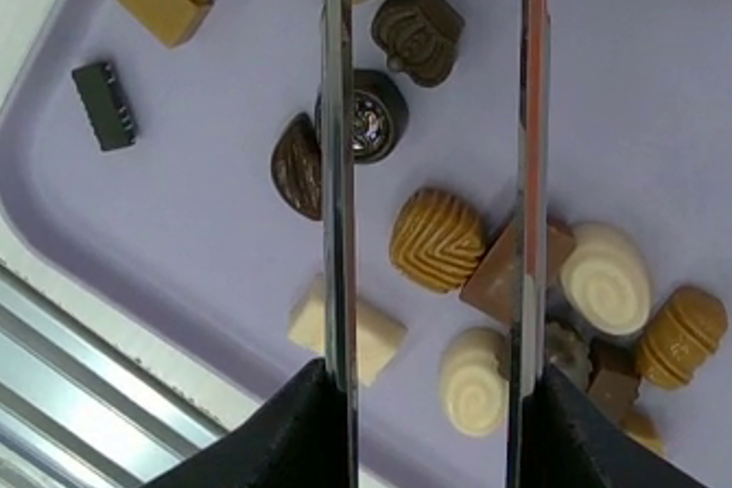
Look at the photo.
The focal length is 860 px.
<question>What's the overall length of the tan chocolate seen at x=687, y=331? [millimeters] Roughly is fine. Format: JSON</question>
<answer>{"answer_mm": 33}</answer>
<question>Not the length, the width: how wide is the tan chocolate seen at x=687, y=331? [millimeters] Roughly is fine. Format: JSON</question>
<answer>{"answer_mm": 20}</answer>
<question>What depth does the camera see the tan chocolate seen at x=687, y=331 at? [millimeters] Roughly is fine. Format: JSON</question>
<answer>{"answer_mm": 269}</answer>
